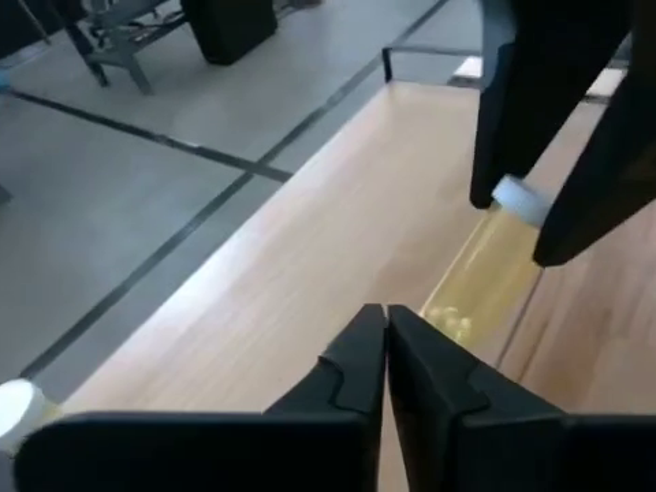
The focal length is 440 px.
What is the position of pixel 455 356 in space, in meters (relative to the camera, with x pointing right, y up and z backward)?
(0.022, -0.019, -0.074)

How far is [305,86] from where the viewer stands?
2.646m

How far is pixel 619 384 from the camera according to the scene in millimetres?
321

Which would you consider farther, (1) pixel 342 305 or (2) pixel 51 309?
(2) pixel 51 309

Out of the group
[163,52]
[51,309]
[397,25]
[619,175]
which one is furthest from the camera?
[163,52]

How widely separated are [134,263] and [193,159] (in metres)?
0.729

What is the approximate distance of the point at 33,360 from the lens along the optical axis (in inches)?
63.98

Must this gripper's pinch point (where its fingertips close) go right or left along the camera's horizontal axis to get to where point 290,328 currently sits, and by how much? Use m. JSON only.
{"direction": "left", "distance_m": 0.037}

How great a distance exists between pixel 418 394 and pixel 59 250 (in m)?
2.342

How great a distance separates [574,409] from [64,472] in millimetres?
364

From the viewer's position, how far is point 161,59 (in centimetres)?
350.1

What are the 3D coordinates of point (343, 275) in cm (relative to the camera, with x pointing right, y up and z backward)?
(1.0, -1.8, -26.6)

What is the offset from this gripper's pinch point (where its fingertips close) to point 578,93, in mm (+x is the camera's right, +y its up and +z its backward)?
(56, 64, -14)

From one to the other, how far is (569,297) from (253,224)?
0.921 ft

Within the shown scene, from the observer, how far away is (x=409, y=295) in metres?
0.244

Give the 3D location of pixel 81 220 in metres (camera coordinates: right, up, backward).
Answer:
(-1.192, 0.122, -2.199)

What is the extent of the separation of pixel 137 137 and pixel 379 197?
2732 millimetres

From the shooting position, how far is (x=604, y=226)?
107 mm

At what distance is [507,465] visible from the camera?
4.3 cm

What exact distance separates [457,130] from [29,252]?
2.307 meters

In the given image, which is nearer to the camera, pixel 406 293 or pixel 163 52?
pixel 406 293

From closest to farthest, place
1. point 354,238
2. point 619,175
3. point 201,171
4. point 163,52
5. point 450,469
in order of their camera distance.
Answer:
point 450,469, point 619,175, point 354,238, point 201,171, point 163,52

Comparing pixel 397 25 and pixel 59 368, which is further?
pixel 397 25

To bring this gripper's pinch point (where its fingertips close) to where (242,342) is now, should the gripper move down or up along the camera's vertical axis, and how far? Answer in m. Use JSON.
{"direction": "down", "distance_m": 0.034}

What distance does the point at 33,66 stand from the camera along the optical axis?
413.7 centimetres

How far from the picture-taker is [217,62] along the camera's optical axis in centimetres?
318.0

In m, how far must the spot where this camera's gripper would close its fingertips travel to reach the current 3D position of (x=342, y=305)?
0.143
